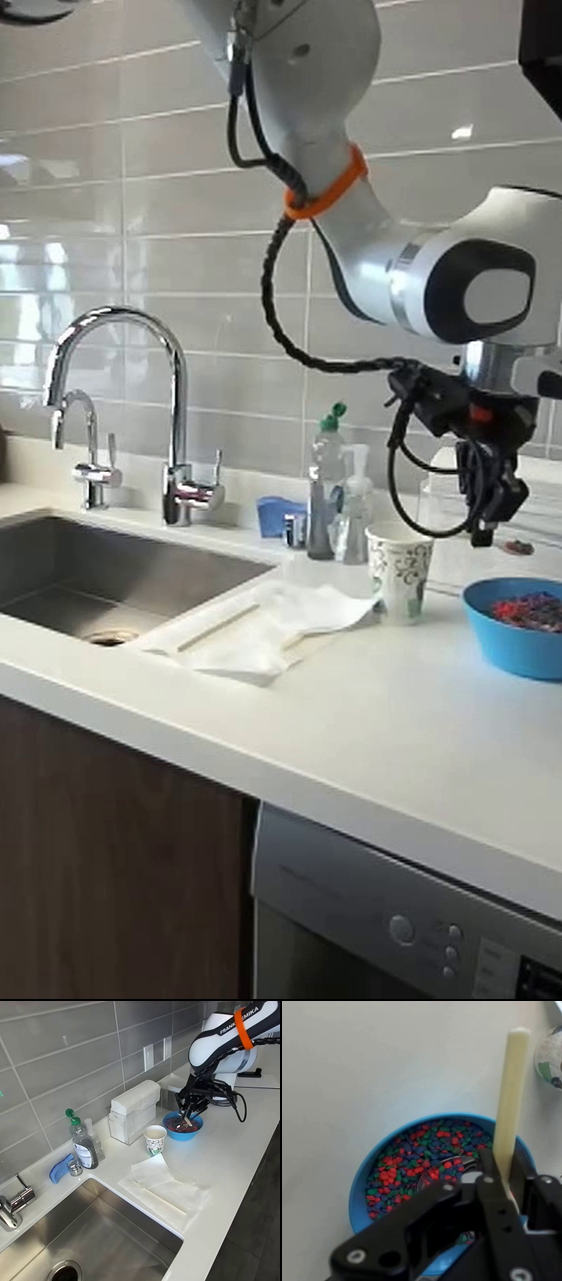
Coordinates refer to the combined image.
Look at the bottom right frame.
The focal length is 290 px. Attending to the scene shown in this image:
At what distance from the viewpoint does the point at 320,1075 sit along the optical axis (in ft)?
0.871

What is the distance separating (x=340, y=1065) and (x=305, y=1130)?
7.1 centimetres

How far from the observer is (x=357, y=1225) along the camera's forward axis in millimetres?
257

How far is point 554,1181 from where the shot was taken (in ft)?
0.399

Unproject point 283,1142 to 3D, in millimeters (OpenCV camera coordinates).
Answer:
(-131, 1, 285)

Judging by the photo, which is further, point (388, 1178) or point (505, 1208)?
point (388, 1178)

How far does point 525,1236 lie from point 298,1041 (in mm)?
245

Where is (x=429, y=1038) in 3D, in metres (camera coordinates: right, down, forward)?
(0.008, -0.095, 0.265)

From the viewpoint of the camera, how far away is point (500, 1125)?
15.1 centimetres

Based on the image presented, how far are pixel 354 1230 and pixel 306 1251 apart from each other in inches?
4.90

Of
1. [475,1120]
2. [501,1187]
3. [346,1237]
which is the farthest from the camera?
[346,1237]

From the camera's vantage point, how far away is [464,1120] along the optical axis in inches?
10.26

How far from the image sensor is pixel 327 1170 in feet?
0.992

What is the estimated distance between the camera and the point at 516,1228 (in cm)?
8.6

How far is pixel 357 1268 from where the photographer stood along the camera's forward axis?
3.17 inches

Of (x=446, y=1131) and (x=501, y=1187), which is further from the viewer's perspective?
(x=446, y=1131)

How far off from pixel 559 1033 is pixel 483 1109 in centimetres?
10.0

